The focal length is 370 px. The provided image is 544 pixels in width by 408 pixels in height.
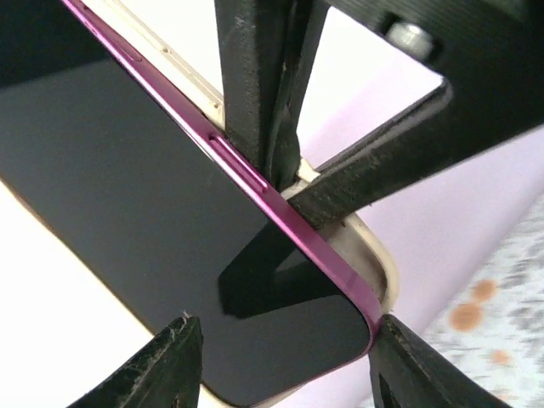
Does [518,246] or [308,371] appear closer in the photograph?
[308,371]

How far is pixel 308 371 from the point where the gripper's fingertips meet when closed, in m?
0.017

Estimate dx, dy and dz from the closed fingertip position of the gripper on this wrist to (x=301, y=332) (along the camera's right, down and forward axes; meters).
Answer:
(0.005, 0.000, 0.001)

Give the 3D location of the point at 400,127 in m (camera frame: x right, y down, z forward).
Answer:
(0.023, -0.014, 0.066)

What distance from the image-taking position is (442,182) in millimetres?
448

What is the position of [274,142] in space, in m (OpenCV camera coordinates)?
(0.001, -0.014, 0.083)

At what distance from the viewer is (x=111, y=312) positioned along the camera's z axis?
0.395m

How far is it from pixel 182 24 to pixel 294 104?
1.255ft

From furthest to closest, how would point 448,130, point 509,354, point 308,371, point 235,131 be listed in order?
point 509,354
point 308,371
point 235,131
point 448,130

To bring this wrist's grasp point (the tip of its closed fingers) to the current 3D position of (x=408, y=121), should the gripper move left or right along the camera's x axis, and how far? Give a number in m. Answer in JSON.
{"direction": "right", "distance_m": 0.021}

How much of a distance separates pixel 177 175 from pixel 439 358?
7.0 cm

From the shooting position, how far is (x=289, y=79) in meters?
0.082

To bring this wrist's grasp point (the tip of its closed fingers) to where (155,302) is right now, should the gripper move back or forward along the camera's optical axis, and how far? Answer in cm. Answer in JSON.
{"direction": "forward", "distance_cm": 2.0}

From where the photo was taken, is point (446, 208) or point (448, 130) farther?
point (446, 208)

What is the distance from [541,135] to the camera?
463 millimetres

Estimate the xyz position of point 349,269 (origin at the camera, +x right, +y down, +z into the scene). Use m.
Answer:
(0.018, 0.015, 0.086)

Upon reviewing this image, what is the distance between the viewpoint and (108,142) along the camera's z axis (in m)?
0.097

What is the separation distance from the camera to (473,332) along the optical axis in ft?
1.386

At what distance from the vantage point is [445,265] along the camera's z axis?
472mm

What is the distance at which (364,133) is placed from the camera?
0.411 metres

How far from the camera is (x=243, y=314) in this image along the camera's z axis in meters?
0.102

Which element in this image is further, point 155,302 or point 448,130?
point 155,302

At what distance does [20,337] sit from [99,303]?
0.269ft

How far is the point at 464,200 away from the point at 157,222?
450mm

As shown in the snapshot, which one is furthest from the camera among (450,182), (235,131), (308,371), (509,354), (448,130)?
(450,182)

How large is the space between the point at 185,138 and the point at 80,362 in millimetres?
413
